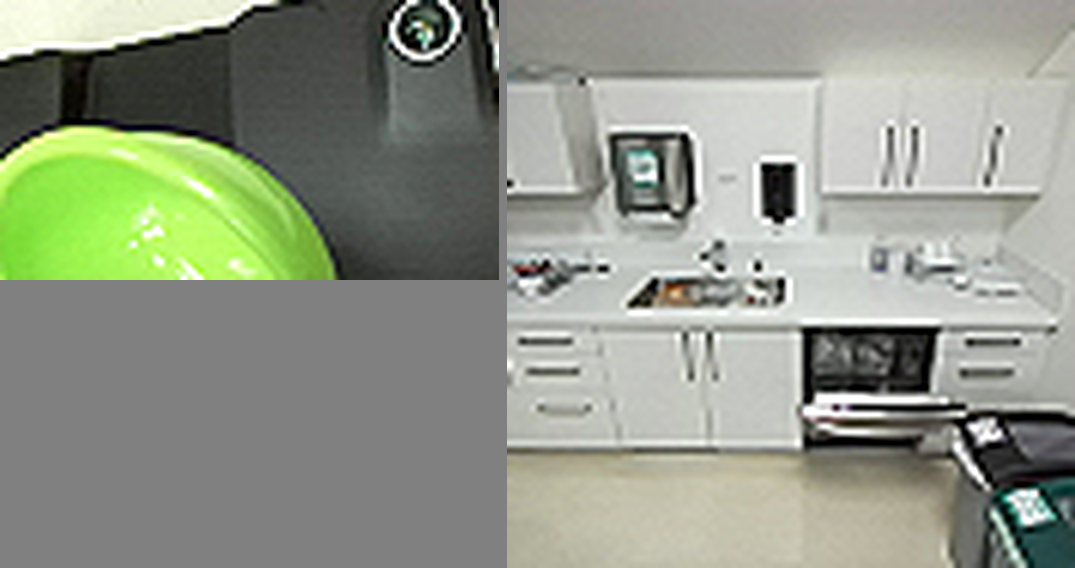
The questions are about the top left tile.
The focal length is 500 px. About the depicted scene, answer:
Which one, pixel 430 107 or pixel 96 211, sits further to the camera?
pixel 430 107

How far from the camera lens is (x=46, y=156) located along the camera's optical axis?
0.140 metres

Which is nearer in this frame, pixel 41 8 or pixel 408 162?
pixel 408 162

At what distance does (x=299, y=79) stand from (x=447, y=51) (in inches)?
4.97

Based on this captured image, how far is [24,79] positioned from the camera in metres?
0.556

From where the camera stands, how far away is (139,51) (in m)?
0.568

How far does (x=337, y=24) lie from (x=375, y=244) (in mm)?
197

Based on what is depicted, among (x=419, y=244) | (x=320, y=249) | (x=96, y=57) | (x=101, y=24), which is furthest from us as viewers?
(x=101, y=24)

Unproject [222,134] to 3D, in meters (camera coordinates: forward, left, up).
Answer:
(0.495, 0.027, 0.005)

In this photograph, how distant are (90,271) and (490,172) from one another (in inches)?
12.97

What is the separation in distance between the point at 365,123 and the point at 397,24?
8.8 cm

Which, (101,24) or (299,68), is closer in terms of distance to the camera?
(299,68)

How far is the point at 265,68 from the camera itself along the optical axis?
0.463 m

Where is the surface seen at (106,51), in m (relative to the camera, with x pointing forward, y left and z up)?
(0.587, 0.165, 0.101)

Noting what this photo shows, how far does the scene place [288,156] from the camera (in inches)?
17.23

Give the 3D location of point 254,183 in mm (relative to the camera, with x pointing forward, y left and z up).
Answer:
(139, -2, -12)

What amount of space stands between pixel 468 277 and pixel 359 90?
0.579 feet

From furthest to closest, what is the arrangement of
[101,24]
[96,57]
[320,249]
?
[101,24]
[96,57]
[320,249]

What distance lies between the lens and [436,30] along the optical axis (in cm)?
41.4

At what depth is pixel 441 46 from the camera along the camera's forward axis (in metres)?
0.416

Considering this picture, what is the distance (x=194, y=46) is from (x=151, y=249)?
0.390m

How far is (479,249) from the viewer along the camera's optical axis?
37.5 cm

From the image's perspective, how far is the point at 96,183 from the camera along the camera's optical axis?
0.536 ft
